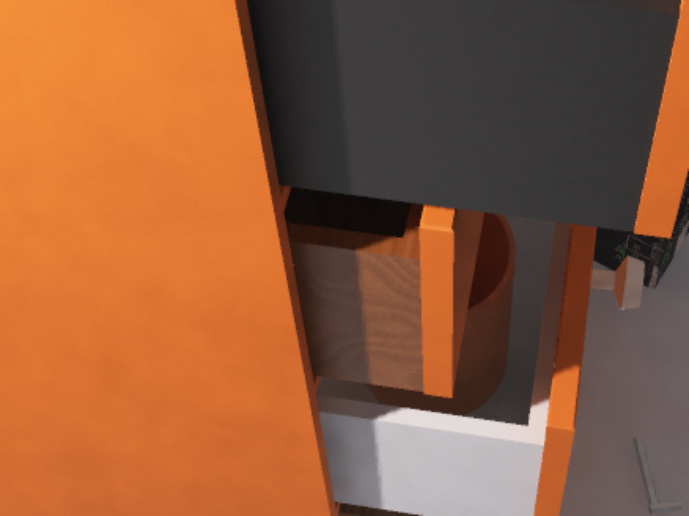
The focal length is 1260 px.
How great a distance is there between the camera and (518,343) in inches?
27.47

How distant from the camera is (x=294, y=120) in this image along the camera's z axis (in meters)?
0.40

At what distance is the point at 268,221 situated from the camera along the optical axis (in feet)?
1.39

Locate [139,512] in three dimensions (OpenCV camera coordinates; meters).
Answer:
(-0.108, 0.133, 0.684)

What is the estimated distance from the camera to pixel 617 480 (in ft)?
2.65

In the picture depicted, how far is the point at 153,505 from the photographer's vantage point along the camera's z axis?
67.2cm

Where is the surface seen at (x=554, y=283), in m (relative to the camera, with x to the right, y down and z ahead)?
(0.101, 0.013, 0.601)

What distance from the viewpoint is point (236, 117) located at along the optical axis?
1.245 feet

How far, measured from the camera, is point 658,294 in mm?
880

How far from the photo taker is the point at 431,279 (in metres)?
0.46

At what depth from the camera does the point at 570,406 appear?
1.770 ft
